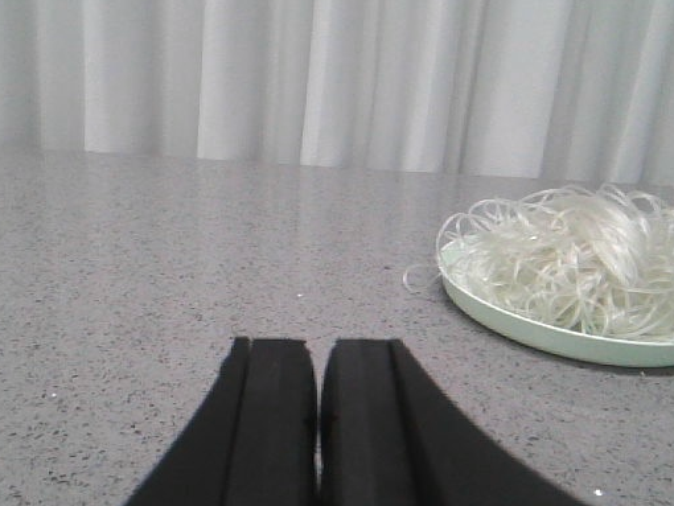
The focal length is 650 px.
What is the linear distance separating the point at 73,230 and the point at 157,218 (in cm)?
7.0

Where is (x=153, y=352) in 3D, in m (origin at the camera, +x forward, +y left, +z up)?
(0.343, 0.097, -0.052)

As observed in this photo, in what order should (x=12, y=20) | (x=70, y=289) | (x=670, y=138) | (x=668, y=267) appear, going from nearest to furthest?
(x=668, y=267) < (x=70, y=289) < (x=12, y=20) < (x=670, y=138)

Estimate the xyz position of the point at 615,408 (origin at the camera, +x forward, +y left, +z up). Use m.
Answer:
(0.327, -0.137, -0.077)

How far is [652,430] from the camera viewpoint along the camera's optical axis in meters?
0.31

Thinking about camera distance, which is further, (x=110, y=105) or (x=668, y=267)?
(x=110, y=105)

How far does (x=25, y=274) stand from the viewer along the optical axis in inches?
16.68

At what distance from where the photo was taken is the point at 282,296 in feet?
1.38

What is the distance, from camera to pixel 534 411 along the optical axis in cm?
31.9

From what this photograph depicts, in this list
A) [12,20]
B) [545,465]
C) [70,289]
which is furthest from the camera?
[12,20]

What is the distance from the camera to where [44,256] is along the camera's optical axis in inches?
17.81

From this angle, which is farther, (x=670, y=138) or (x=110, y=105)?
(x=670, y=138)

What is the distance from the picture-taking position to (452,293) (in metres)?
0.41

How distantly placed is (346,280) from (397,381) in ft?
1.15

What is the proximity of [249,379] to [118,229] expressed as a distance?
1.471ft

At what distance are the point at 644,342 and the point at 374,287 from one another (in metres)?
0.17

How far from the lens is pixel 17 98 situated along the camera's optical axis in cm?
76.2

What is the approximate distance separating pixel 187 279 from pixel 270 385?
1.141 ft

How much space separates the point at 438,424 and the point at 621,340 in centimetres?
30.6

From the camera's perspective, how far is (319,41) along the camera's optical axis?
751 mm

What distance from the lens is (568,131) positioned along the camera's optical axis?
32.77 inches

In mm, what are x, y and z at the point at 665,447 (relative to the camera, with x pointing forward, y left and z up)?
(301, -148, -87)

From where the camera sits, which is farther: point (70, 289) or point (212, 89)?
point (212, 89)
